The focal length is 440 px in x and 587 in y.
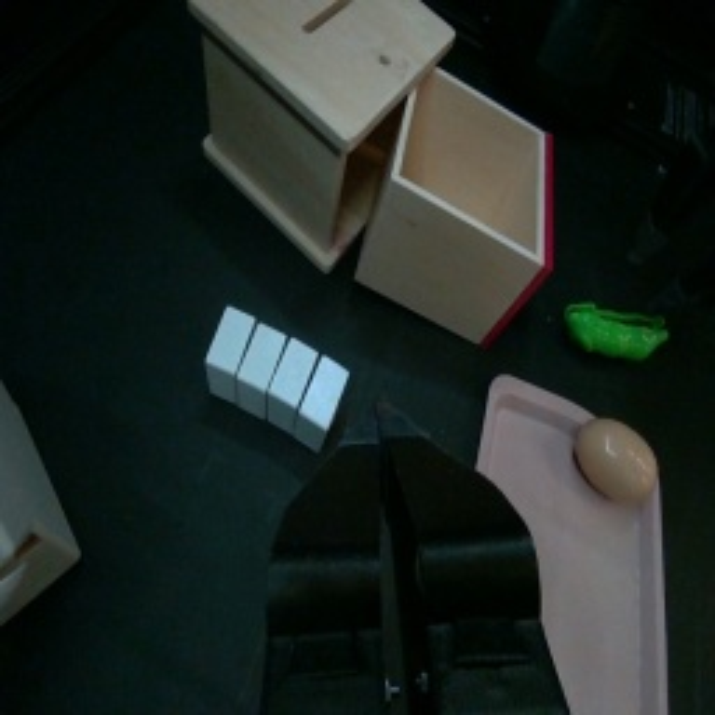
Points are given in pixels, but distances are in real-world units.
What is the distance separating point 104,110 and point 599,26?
1.753 ft

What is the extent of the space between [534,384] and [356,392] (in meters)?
0.163

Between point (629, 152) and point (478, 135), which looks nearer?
point (478, 135)

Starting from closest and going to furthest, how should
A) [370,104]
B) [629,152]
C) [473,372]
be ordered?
[370,104] → [473,372] → [629,152]

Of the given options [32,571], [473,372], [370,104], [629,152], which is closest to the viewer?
[32,571]

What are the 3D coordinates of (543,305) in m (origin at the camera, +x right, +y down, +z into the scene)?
(0.180, -0.040, 0.428)

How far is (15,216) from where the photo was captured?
35.4 cm

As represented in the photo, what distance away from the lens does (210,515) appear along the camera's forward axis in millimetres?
295

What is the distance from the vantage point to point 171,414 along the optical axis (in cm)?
31.7

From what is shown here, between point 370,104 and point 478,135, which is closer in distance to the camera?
point 370,104

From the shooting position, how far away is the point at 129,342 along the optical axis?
332 mm

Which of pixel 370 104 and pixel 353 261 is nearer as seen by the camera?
pixel 370 104

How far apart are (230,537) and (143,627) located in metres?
0.062

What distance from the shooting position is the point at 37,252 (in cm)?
34.5

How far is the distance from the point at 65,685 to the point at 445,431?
10.89 inches

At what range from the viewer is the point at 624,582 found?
1.076 ft

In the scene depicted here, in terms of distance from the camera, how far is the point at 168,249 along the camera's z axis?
0.370 m

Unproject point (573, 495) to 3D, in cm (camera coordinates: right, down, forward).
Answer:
(17.1, 8.1, 34.7)

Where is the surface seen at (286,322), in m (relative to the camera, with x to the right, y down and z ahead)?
(-0.061, -0.024, 0.366)

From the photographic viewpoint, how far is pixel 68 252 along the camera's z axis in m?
0.351

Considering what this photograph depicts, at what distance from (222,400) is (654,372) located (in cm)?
40.2

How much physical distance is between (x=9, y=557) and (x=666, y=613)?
416 mm

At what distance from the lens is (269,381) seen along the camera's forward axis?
29.8 cm
